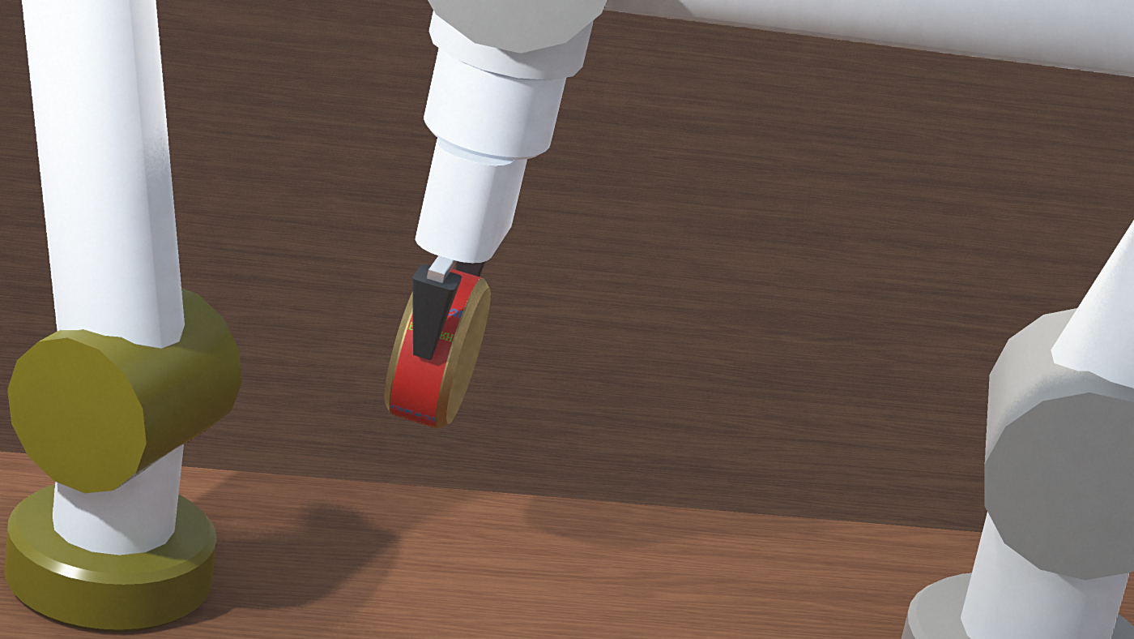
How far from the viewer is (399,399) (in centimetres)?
137.5

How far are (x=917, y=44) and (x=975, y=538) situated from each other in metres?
0.42

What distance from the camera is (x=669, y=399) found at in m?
3.71

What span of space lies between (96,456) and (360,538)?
0.693 ft

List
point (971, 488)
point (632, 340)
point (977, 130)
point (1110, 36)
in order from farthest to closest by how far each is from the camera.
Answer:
point (977, 130) → point (632, 340) → point (971, 488) → point (1110, 36)

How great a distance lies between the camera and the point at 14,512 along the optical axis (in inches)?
53.62

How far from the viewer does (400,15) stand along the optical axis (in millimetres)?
5114

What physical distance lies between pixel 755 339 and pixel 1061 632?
2595 millimetres

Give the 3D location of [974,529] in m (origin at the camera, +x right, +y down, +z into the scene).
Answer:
(0.549, 0.284, 3.492)

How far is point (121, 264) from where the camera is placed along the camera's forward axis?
1277 millimetres

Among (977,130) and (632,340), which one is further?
(977,130)

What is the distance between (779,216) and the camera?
4441mm

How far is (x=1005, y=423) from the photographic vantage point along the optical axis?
130.5 centimetres

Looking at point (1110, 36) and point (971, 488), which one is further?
point (971, 488)

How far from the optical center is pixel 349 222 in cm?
411.9

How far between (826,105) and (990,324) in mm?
985

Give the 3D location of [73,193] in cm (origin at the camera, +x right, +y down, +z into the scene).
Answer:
(-24.2, -6.2, 126.6)

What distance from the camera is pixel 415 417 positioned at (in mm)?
1386

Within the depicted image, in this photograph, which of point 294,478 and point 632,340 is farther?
point 632,340

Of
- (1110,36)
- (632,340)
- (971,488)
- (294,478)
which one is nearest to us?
(1110,36)

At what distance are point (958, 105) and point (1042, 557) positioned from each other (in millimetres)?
3894

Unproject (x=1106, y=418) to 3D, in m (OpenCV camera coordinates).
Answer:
(0.269, 0.050, 1.291)

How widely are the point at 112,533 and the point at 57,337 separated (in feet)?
0.37
